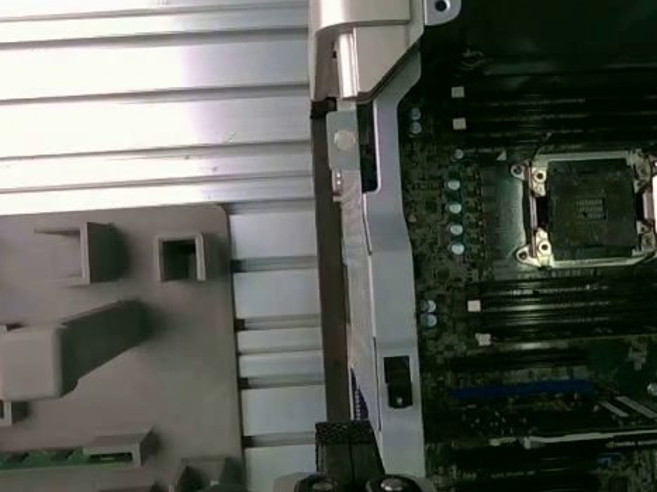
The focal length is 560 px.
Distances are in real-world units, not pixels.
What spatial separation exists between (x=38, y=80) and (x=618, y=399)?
0.427 m

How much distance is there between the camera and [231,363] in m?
0.375

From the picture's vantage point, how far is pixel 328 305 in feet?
1.199

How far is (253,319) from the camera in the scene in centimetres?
38.1

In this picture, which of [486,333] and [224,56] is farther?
[224,56]

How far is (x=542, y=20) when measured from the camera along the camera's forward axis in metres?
0.259

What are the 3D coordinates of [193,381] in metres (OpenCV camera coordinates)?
(-0.090, 0.091, 0.374)

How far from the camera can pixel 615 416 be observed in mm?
312

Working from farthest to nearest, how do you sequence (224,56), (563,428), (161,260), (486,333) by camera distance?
(224,56)
(486,333)
(161,260)
(563,428)

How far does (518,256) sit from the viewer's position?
14.46 inches

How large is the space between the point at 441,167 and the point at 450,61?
0.068 metres

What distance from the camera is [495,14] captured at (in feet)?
0.803

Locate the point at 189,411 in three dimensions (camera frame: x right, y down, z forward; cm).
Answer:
(-9.3, 11.0, 37.3)

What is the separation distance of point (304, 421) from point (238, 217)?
14.5 cm

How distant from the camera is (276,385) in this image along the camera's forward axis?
15.02 inches

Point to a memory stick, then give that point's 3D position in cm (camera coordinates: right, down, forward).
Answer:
[34,458], at (-18.8, 13.7, 35.4)

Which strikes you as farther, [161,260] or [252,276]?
[252,276]

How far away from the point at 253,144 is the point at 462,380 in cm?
20.9
